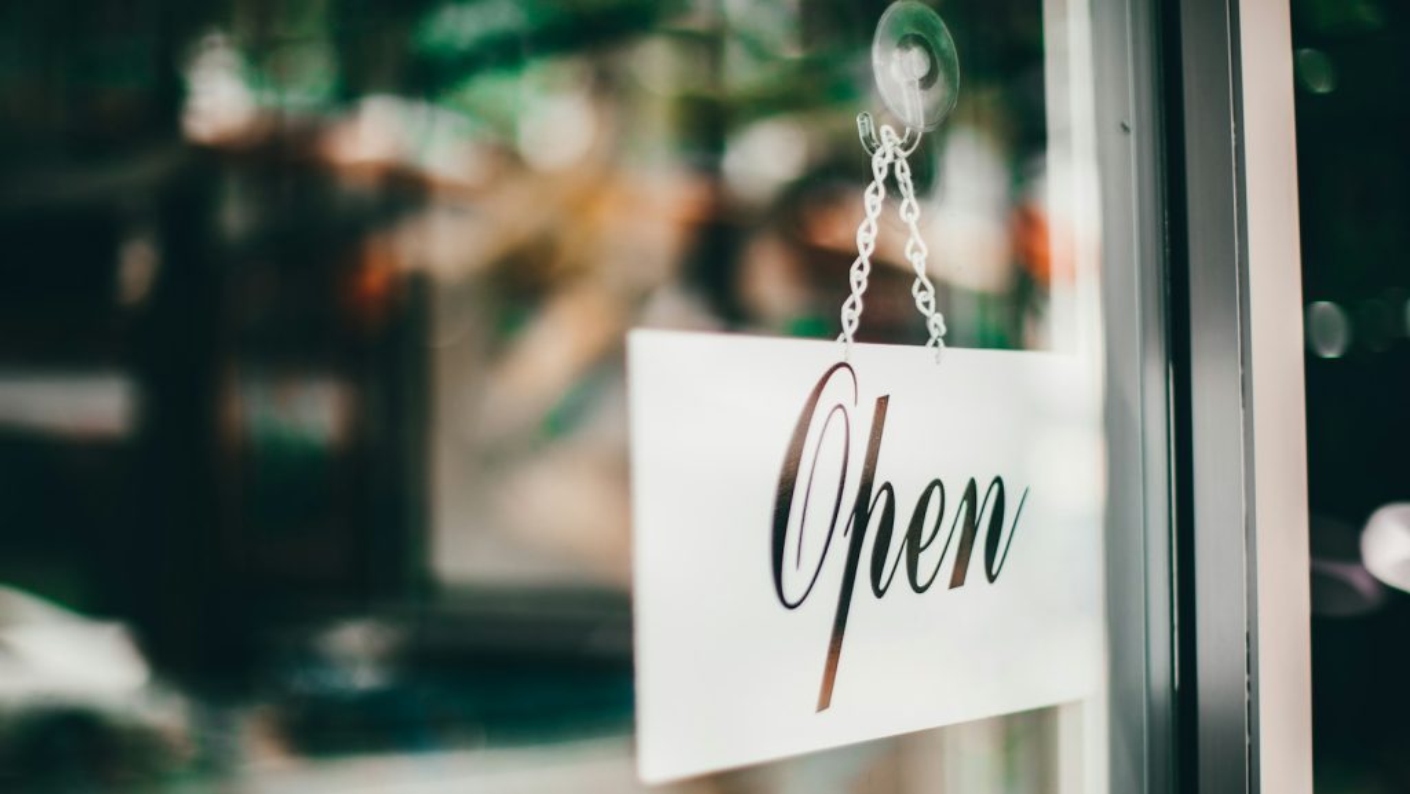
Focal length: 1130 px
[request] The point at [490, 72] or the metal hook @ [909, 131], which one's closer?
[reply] The point at [490, 72].
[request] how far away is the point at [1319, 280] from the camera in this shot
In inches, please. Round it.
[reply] 26 in.
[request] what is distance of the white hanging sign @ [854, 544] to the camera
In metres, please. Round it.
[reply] 0.53 m.
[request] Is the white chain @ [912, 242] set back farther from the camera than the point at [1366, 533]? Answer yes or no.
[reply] No.
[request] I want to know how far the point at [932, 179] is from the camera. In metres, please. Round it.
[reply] 0.56 m.
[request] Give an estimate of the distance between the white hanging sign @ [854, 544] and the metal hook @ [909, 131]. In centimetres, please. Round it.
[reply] 20 cm.
